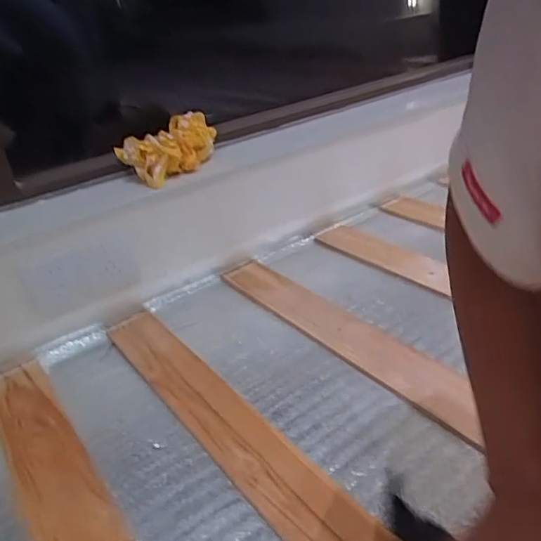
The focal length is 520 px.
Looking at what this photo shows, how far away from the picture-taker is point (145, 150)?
83.1 centimetres

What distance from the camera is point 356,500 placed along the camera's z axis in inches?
20.72

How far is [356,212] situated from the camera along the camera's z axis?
111.9 centimetres

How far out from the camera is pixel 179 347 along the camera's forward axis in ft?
2.564

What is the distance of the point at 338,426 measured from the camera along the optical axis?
624 millimetres

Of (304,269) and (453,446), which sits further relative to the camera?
(304,269)

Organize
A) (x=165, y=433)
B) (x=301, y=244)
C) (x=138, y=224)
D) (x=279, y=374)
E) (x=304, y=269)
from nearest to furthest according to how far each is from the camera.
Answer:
(x=165, y=433), (x=279, y=374), (x=138, y=224), (x=304, y=269), (x=301, y=244)

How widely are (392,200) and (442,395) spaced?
2.040ft

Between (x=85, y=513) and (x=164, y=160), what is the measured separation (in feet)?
1.716

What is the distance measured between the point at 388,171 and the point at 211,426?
74.5 centimetres

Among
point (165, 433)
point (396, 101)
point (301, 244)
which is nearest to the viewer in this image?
point (165, 433)

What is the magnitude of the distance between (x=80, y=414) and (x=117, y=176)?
0.404 meters

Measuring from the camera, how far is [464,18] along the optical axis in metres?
1.303

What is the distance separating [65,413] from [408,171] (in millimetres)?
870

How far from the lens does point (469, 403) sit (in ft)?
1.997

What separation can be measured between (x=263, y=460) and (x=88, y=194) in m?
0.514

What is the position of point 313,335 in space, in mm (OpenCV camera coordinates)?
(65, 98, 778)

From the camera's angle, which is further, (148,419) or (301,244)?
(301,244)

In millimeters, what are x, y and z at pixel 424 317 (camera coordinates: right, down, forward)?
(233, 71, 784)

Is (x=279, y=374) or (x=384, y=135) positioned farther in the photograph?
(x=384, y=135)

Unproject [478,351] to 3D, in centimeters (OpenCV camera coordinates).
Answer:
(17.3, 6.7, 43.0)

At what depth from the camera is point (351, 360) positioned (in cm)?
72.2

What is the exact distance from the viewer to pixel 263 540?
19.87 inches
